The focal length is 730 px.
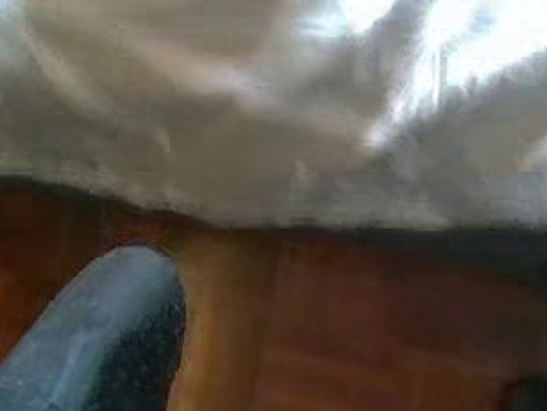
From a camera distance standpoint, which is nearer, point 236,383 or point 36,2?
point 36,2

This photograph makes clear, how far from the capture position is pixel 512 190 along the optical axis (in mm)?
295

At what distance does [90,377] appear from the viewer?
6.8 cm

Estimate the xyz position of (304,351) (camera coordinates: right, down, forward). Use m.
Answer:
(0.030, 0.142, 0.702)

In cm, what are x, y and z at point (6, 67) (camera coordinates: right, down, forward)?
(-11.1, -5.7, 32.2)

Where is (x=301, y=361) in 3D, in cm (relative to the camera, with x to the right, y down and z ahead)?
(2.6, 15.3, 70.2)

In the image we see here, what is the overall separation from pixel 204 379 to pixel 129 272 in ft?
2.15

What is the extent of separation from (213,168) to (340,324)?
1.305 ft

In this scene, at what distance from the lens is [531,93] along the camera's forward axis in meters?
0.26

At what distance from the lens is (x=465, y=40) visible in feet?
0.87

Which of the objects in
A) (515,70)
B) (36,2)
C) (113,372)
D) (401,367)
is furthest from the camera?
(401,367)

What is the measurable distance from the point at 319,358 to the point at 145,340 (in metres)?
0.63

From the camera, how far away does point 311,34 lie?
0.28 meters

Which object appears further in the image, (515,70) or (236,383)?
(236,383)

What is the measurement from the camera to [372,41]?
10.77 inches

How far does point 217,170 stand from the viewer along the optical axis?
13.14 inches

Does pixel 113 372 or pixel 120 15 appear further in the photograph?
pixel 120 15

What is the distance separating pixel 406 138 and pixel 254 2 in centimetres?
7.7

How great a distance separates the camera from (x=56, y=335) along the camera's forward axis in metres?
0.07

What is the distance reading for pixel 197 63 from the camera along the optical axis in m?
0.29

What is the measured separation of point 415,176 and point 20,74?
0.562ft

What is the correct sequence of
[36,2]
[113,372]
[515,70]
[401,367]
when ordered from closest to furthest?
[113,372] → [515,70] → [36,2] → [401,367]
